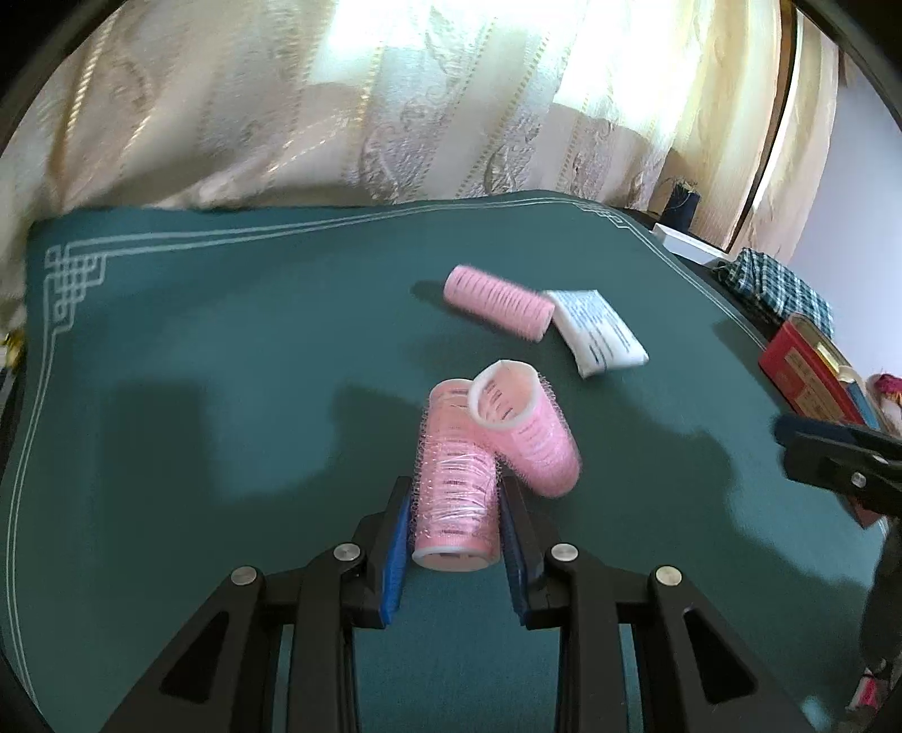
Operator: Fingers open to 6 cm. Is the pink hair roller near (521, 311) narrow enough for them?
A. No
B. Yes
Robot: B
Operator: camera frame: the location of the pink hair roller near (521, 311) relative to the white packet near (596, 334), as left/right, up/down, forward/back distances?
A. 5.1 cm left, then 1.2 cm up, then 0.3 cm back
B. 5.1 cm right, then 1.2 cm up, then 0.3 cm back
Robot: A
